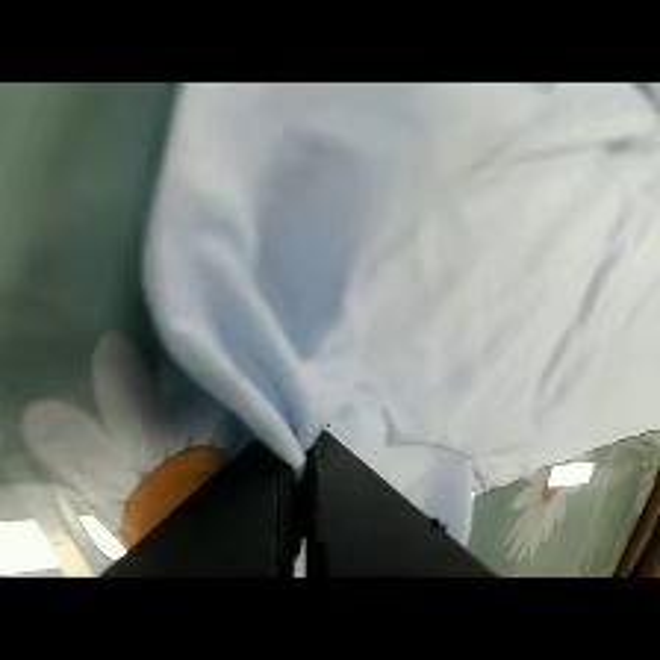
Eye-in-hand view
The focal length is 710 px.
depth at pixel (95, 231):
5.7 inches
depth at pixel (89, 107):
5.3 inches
depth at pixel (30, 263):
5.4 inches
depth at pixel (81, 375):
6.1 inches
